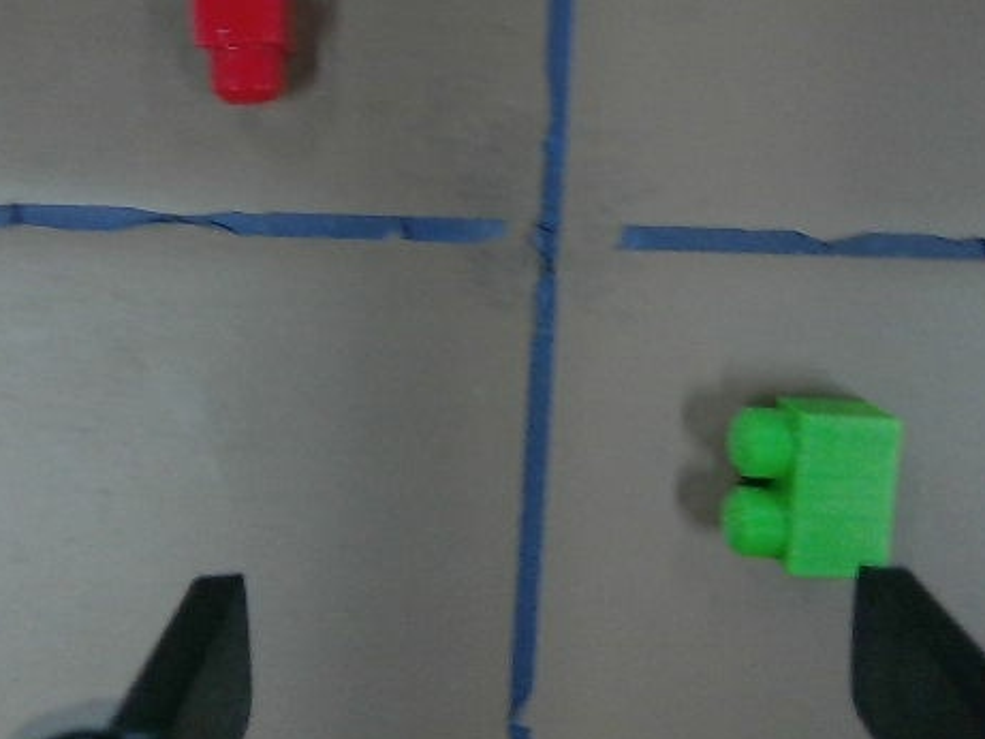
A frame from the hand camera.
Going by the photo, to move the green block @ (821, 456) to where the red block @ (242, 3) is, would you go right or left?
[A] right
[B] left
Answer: [B]
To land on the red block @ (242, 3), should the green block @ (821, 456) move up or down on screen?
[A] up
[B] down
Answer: [A]
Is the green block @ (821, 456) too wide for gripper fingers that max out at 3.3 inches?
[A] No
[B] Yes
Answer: [A]
